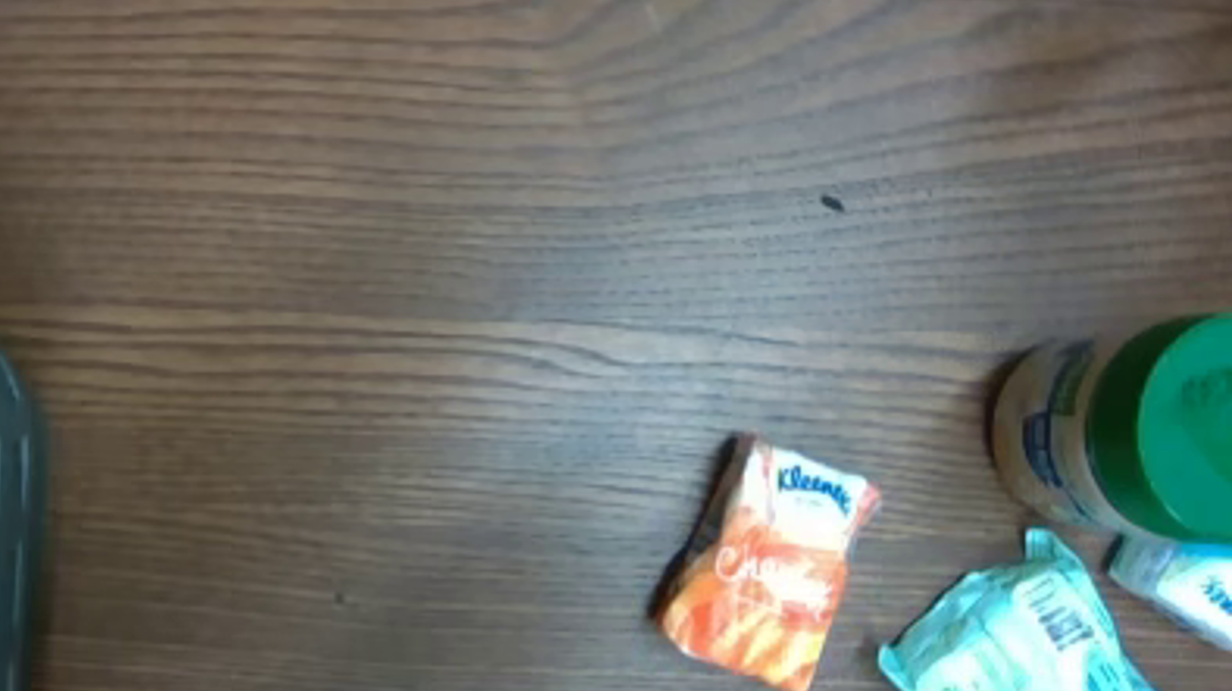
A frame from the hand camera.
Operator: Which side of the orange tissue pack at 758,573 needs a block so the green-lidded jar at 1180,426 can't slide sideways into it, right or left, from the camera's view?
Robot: right
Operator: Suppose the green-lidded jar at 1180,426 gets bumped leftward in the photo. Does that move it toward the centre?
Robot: yes
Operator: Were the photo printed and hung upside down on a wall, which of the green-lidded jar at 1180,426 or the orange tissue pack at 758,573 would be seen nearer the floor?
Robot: the green-lidded jar
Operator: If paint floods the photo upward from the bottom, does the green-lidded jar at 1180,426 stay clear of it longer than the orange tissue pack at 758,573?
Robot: yes
